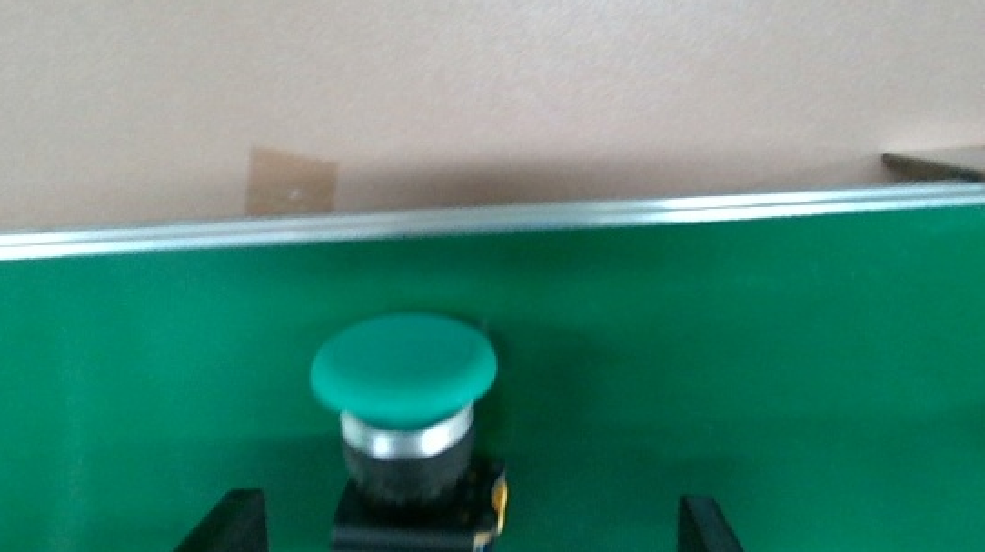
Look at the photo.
Before approaching the green button @ (406, 492), how far must I move horizontally and vertically to be lined up? No need to be exact.
Left 15 millimetres, up 10 millimetres
